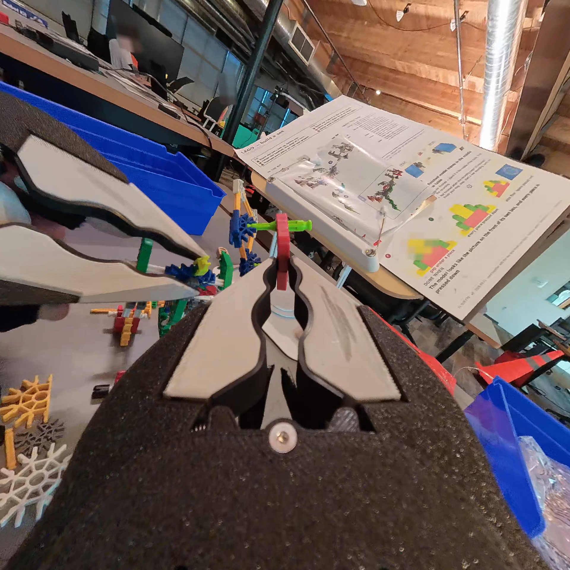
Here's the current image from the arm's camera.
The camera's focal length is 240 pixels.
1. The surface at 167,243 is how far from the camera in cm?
15.2 cm.
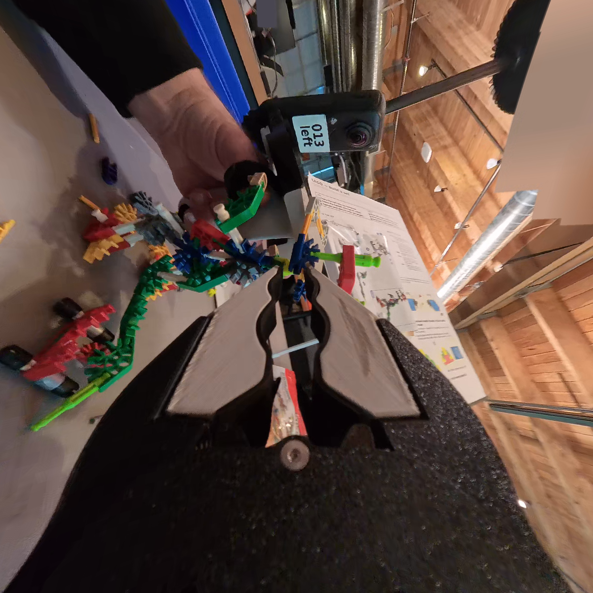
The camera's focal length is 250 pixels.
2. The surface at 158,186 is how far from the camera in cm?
29.1 cm.
